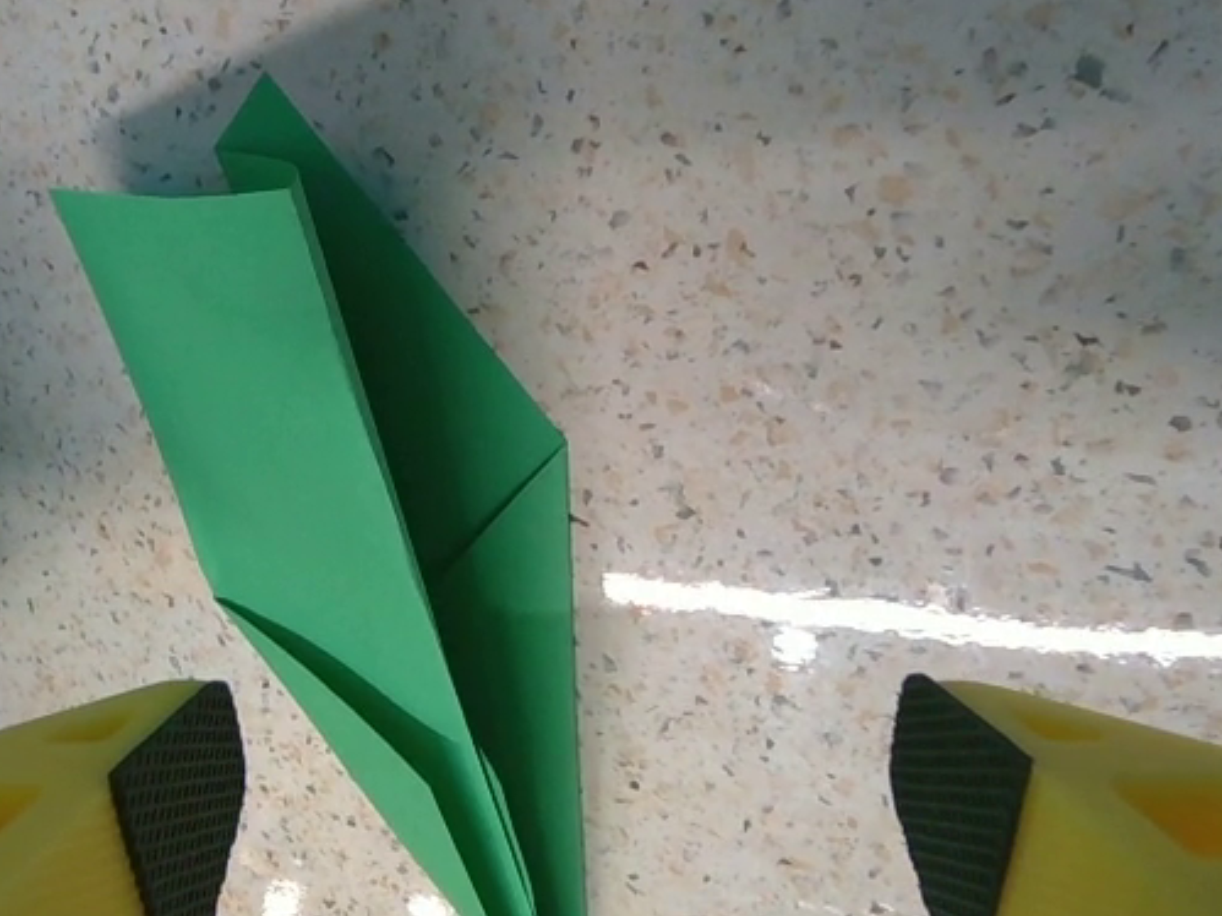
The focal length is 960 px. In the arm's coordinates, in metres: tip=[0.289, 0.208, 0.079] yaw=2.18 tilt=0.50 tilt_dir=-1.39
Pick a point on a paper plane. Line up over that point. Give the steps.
Paper plane: pixel (368, 510)
Where the gripper would land: (765, 484)
Offset right in the image ≈ -0.056 m
Offset up in the image ≈ -0.004 m
Image right, in the arm's axes = (cos(yaw), sin(yaw)) = (cos(2.18), sin(2.18)) = (-0.572, 0.820)
Image up, in the arm's axes = (-sin(yaw), cos(yaw)) = (-0.820, -0.572)
Move = offset right × image right + offset up × image up = -0.056 × (-0.572, 0.820) + (-0.004) × (-0.820, -0.572) = (0.035, -0.044) m
Target = tip + move = (0.289, 0.208) + (0.035, -0.044) = (0.324, 0.164) m
Length of the move = √(0.035² + (-0.044)²) = 0.056 m
Lined up before the move (within 0.02 m)? 0.056 ≥ 0.02, so no
